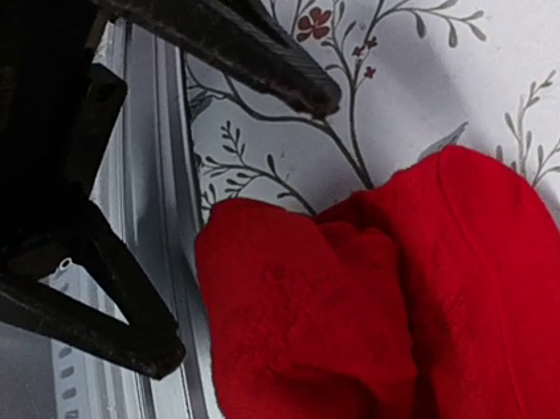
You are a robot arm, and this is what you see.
> ok so the spot at (372, 38) and the spot at (290, 373), which one is further away from the camera in this shot
Options: the spot at (372, 38) | the spot at (290, 373)
the spot at (372, 38)
> what depth is the spot at (532, 77) at
Options: 6.0 inches | 3.9 inches | 9.3 inches
3.9 inches
> For the log: distance between the spot at (491, 184) and the spot at (290, 308)?
Options: 2.0 inches | 0.7 inches | 1.4 inches | 1.0 inches
2.0 inches
